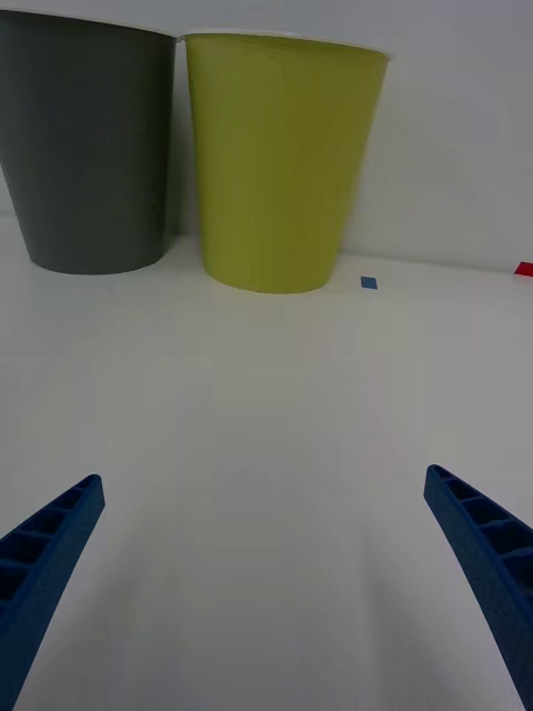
width across the light green bin near (x=279, y=168): 17 cm
the gray bin near (x=90, y=146) observed depth: 40 cm
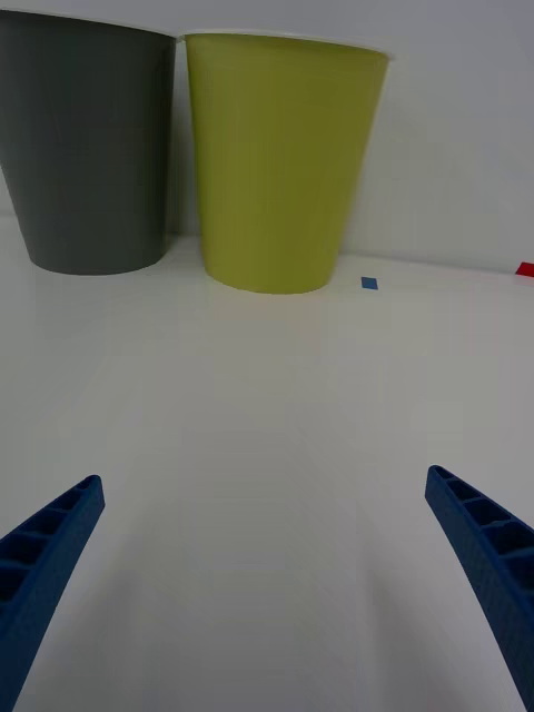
the gray bin near (x=88, y=146) observed depth: 40 cm
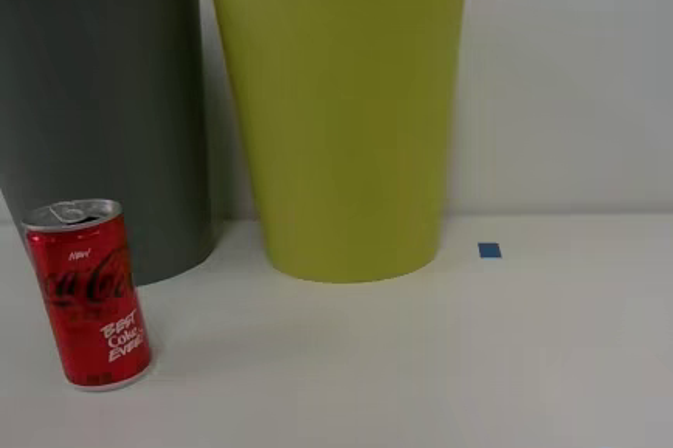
the can observed depth: 33 cm
